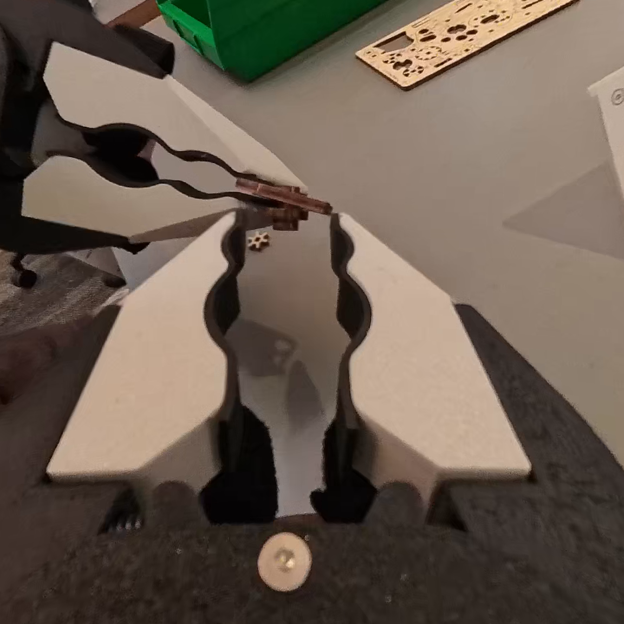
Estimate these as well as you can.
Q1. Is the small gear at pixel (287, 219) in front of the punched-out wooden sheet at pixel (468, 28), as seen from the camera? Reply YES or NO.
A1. YES

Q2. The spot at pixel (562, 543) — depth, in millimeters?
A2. approx. 60 mm

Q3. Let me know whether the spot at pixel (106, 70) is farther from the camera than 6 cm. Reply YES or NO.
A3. YES

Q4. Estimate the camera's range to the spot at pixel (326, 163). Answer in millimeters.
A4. approx. 321 mm

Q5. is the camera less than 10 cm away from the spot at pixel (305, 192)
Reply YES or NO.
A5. NO

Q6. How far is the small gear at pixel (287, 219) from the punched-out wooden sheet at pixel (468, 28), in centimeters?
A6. approx. 33.5 cm

